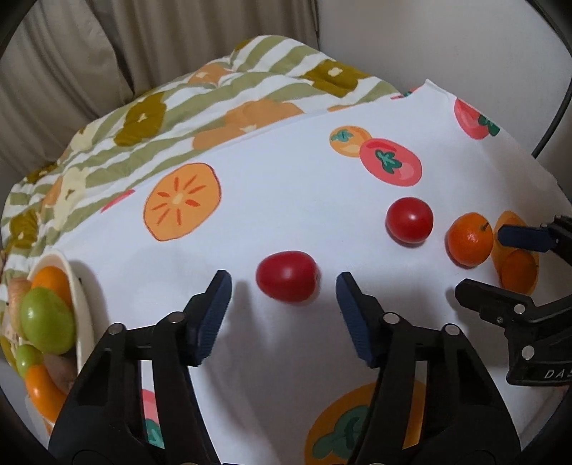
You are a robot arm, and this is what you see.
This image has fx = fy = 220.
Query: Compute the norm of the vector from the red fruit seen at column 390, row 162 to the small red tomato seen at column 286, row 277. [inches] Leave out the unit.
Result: 6
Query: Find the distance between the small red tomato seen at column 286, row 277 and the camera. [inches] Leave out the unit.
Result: 5
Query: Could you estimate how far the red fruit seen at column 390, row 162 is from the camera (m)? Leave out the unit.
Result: 0.18
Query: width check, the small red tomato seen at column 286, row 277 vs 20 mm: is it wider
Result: Yes
